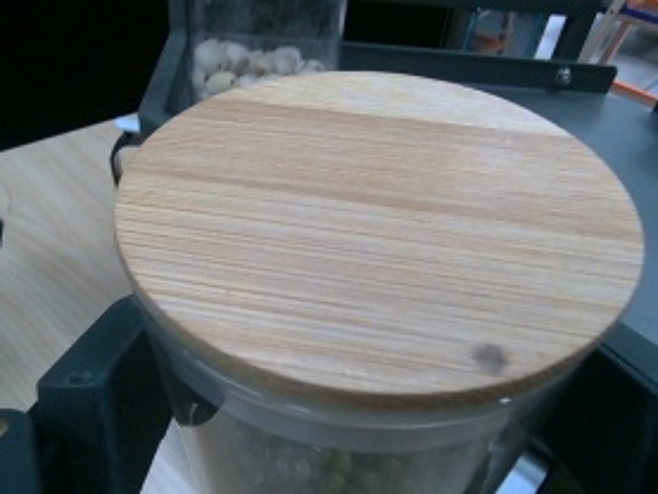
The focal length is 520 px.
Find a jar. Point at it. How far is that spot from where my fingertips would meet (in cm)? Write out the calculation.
Where the fingertips would meet: at (344, 315), depth ≈ 11.2 cm
Jar: at (359, 357), depth ≈ 5.3 cm
Forward = object depth − fingertip depth = 5.3 − 11.2 = -5.9 cm
Right of the fingertips ≈ -0.3 cm
Down from the fingertips ≈ 0.1 cm
Distance = √(forward² + right² + down²) = √((-5.9)² + (-0.3)² + 0.1²) = 5.9 cm
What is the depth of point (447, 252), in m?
0.06
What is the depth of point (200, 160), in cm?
7.6
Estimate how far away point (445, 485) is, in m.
0.06
